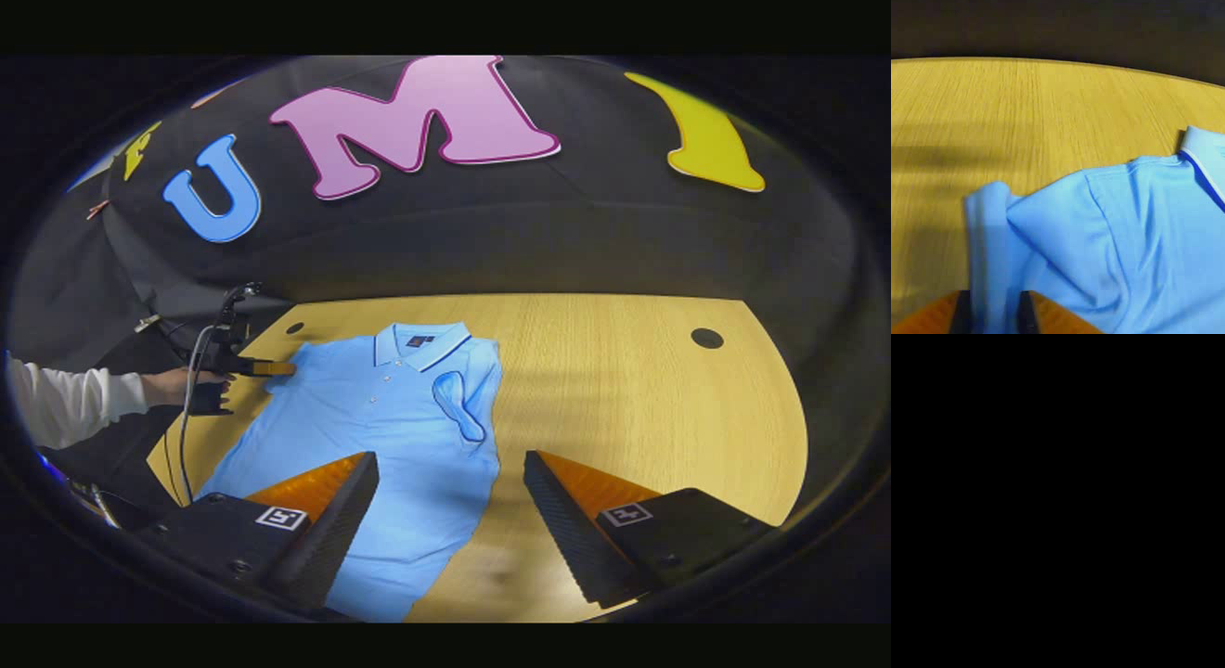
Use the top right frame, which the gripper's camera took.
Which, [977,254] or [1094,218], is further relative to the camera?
[1094,218]

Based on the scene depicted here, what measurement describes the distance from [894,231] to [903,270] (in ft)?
0.095

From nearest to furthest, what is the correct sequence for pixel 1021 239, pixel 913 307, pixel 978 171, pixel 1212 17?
pixel 913 307 → pixel 1021 239 → pixel 978 171 → pixel 1212 17

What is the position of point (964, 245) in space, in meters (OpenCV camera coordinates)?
(-0.051, 0.050, 0.149)

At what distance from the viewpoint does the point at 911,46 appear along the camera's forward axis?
245 millimetres

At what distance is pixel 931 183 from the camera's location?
172 mm

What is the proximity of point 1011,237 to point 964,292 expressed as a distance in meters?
0.045

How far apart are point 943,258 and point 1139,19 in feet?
0.908

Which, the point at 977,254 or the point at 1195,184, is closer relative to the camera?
the point at 977,254

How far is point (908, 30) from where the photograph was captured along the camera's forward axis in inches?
8.76

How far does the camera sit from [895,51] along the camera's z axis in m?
0.247

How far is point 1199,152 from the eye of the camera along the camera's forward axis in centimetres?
22.8

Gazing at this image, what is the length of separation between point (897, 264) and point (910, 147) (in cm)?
10.0

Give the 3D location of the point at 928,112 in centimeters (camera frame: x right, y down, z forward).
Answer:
(-10.6, -5.3, 21.7)

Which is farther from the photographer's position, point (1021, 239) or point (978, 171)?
point (978, 171)

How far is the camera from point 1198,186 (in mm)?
208

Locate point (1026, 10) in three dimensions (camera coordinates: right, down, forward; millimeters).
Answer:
(-21, -159, 221)

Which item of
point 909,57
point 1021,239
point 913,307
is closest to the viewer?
point 913,307

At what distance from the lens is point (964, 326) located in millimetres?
97

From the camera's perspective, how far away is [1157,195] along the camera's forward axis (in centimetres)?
19.2

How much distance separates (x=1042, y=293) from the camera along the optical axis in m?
0.138

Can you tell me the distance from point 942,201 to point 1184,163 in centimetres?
18.7

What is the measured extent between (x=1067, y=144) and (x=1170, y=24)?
0.180 metres
